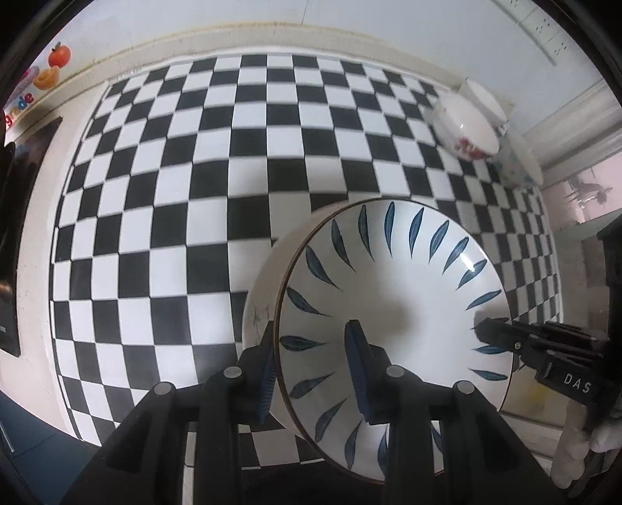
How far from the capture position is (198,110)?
213 millimetres

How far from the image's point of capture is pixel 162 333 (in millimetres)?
171

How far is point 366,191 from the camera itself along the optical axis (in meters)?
0.233

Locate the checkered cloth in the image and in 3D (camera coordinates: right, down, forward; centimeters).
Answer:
(194, 194), at (-11.1, -6.6, 19.8)

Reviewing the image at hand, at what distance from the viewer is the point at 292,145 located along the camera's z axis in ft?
0.741

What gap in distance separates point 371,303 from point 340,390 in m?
0.058

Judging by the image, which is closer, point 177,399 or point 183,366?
point 177,399

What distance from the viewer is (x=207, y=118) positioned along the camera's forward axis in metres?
0.214

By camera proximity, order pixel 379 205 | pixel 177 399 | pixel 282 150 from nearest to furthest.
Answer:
pixel 177 399, pixel 379 205, pixel 282 150

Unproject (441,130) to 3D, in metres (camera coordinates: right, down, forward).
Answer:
(0.170, -0.179, 0.246)

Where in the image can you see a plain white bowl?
(486,97)

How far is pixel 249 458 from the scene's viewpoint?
16.3 cm

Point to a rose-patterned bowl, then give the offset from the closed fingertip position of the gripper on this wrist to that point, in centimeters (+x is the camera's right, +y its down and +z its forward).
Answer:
(466,127), offset (20.0, -21.4, 9.4)

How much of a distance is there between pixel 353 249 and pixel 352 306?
1.36 inches

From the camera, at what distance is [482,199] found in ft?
0.900

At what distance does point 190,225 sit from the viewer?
19.2 cm

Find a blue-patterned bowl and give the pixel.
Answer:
(516, 162)

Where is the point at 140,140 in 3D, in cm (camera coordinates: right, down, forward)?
(-19.9, -14.4, 19.4)

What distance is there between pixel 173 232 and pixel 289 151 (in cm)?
13.8

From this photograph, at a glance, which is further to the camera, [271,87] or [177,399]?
[271,87]

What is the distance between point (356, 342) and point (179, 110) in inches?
12.03
